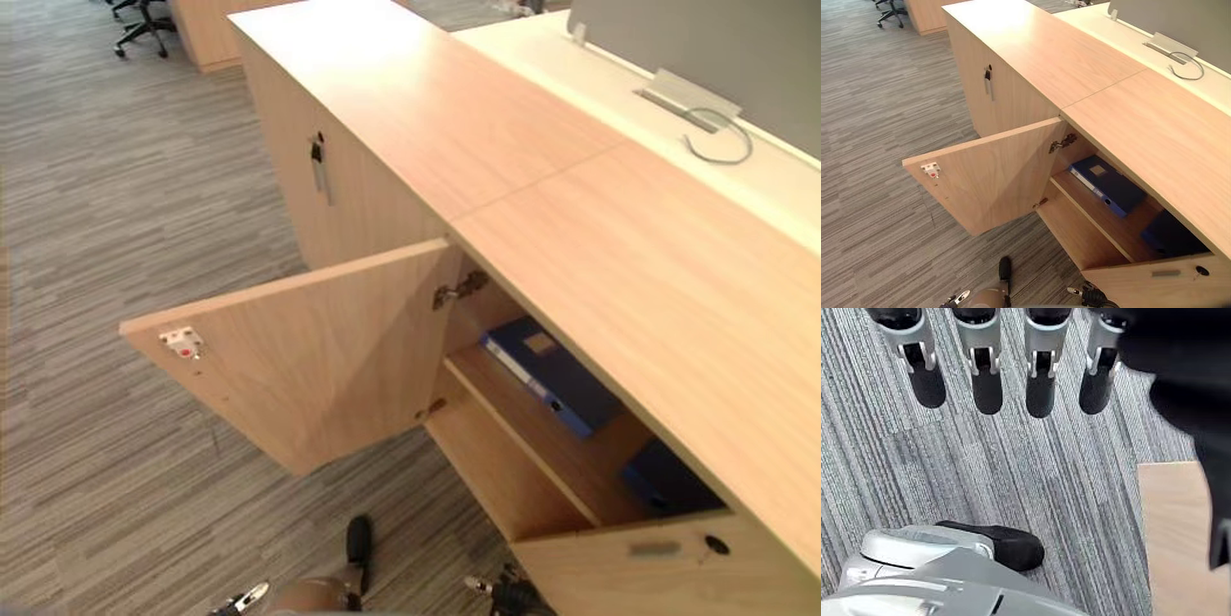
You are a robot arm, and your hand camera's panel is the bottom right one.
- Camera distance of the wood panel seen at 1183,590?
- 19.9 inches
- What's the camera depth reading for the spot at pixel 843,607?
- 4.5 inches
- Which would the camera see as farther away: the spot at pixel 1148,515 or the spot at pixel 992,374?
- The spot at pixel 1148,515
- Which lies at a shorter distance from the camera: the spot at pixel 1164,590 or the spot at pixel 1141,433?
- The spot at pixel 1164,590
